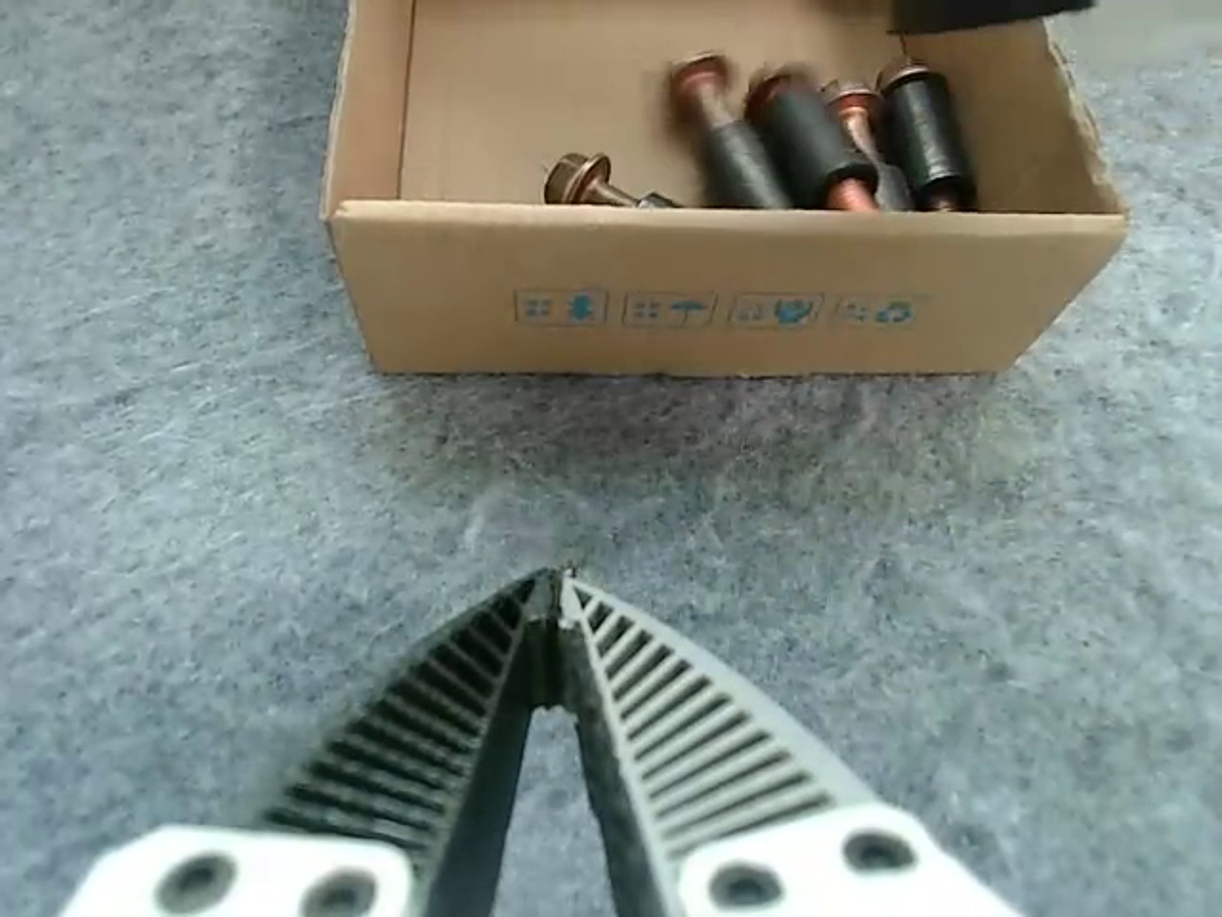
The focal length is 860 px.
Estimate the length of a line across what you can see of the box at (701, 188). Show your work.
True span ~ 15.2 cm
Opposite edges: (325, 188), (1112, 188)
Span in pixels = 1112 - 325 = 787 px
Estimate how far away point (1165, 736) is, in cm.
16.8
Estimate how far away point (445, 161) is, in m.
0.23
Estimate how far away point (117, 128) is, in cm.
22.8
